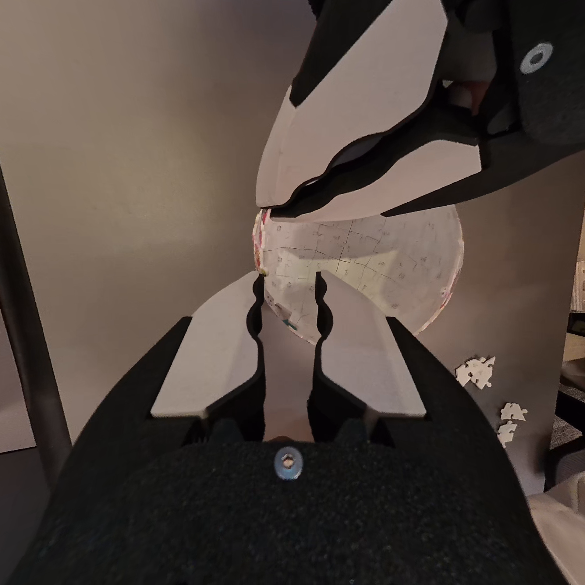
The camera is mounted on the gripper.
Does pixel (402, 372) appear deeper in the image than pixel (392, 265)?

Nope.

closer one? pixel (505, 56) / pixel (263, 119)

Pixel (505, 56).

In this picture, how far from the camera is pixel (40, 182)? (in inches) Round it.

About 7 inches.

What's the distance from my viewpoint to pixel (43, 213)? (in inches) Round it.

About 7 inches.

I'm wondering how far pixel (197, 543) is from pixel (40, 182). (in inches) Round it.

About 10 inches.

